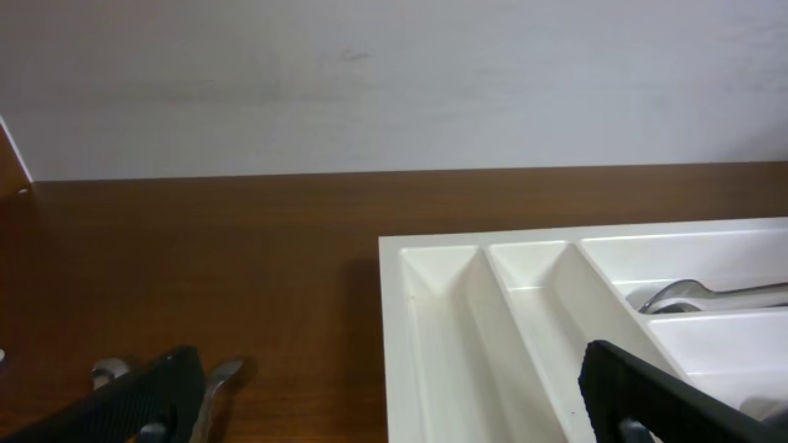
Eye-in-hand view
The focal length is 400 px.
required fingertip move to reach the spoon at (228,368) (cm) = 12.5 left, 15.8 down and 14.9 forward
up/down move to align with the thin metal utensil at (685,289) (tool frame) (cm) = 14.1 down
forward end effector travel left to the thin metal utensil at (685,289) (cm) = 22.6
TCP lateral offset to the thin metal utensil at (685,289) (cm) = 26.3 right
